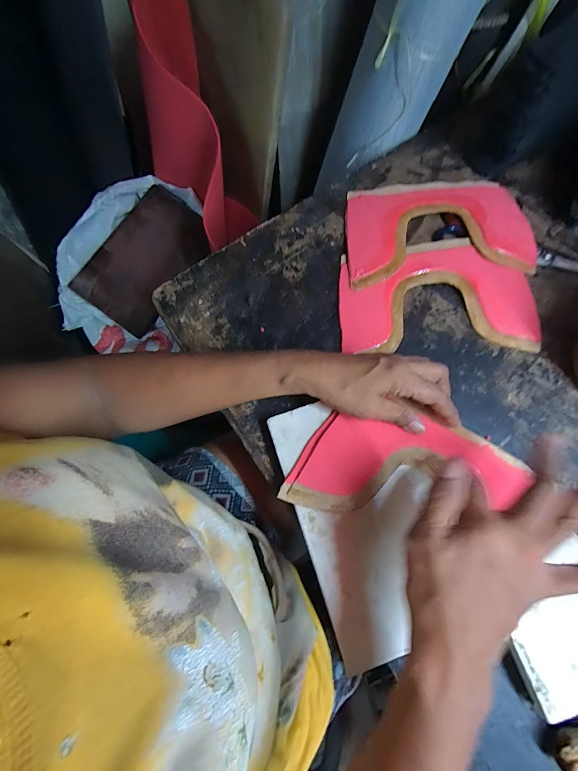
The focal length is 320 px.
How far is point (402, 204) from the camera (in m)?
0.378
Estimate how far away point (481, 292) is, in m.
0.364
